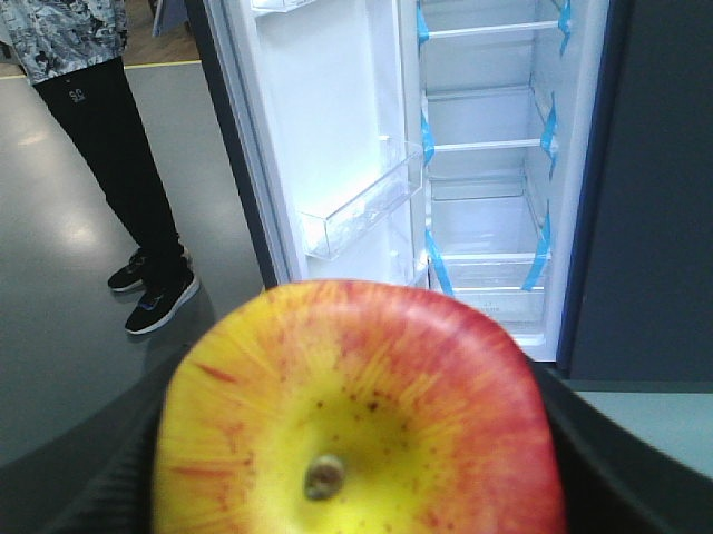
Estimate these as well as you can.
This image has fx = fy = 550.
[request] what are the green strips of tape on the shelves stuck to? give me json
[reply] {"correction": "the tape strips are blue, not green", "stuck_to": "the front edges of the shelves and the inside walls"}
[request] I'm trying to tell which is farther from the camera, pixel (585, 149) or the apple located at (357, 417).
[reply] My answer is pixel (585, 149).
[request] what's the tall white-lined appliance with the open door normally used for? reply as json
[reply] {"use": "keeping food and drinks cold"}
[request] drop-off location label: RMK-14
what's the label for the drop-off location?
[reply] the drop-off location label is RMK-14.
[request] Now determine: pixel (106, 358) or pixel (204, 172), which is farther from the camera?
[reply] Probably pixel (204, 172).
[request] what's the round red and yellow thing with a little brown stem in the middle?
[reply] it's an apple.
